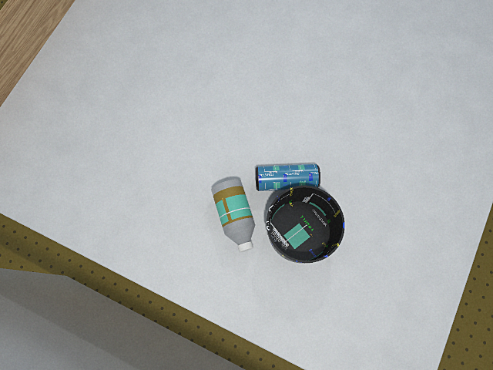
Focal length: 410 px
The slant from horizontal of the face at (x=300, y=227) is 0°.
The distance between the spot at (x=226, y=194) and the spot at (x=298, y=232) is 18 cm.
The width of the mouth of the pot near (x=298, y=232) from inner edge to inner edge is 14 cm.
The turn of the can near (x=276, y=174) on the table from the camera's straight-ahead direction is 88°.
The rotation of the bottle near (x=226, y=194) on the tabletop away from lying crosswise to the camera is 72°.
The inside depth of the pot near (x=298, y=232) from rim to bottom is 9 cm.
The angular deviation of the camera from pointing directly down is 15°.
